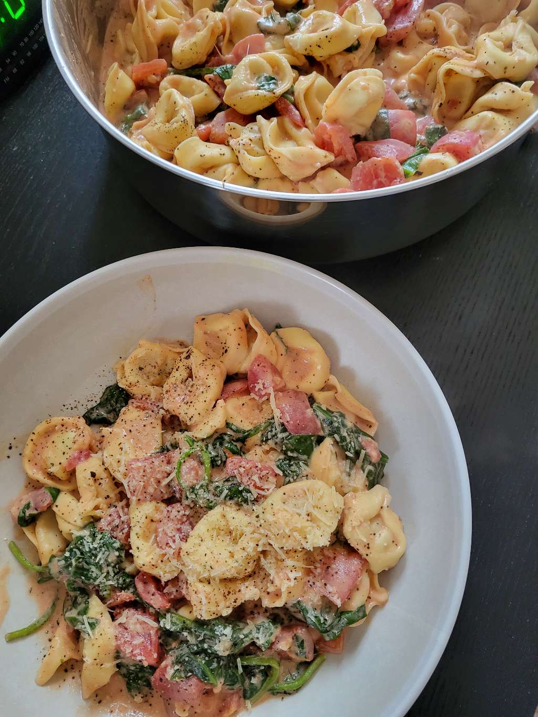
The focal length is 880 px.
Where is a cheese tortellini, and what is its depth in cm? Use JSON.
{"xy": [374, 528], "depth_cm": 37.1}
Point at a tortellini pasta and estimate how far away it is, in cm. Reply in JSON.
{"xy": [98, 650], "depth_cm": 36.4}
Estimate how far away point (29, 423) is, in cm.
40.2
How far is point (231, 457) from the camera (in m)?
0.385
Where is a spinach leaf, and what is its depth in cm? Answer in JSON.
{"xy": [92, 562], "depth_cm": 37.3}
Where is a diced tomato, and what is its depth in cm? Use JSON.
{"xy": [337, 573], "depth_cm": 36.8}
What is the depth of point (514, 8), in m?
0.418
